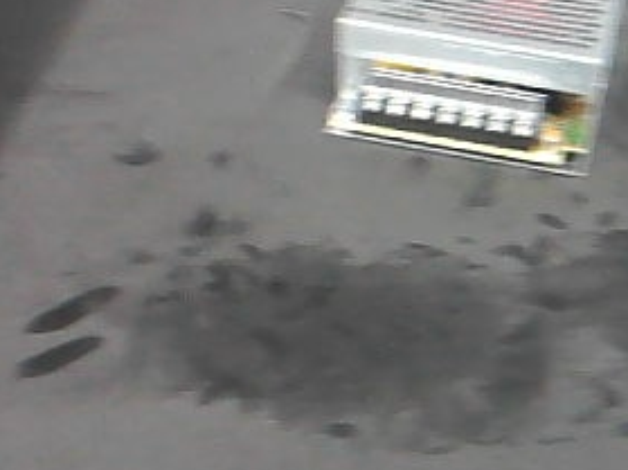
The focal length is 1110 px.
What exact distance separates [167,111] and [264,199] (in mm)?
67

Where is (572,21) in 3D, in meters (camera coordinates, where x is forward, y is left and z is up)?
(0.413, -0.095, 0.079)

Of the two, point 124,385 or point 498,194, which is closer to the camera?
point 124,385

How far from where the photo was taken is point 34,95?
44.7 cm

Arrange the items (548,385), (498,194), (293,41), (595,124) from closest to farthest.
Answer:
(548,385) < (498,194) < (595,124) < (293,41)

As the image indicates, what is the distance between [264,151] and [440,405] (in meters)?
0.137

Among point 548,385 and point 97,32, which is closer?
point 548,385

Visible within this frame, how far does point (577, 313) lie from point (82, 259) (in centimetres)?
16.2

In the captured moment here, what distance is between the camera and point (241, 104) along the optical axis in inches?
17.38

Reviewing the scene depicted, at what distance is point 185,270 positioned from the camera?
0.367m

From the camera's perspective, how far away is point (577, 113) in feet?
1.308

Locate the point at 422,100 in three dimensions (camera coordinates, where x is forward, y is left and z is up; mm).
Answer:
(410, -39, 49)

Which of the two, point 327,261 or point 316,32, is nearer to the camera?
point 327,261

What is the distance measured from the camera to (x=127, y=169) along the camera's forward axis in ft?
1.342

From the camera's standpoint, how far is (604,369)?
33.2 cm

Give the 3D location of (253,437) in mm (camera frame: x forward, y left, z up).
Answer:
(313, 17, -57)

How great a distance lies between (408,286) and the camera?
14.18 inches

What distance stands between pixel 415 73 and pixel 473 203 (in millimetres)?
54

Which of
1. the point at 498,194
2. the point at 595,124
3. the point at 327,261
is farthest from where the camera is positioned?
the point at 595,124

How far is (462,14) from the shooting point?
0.417 m

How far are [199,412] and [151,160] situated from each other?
0.410 ft

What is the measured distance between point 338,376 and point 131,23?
22.4 cm

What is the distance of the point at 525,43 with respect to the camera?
400mm
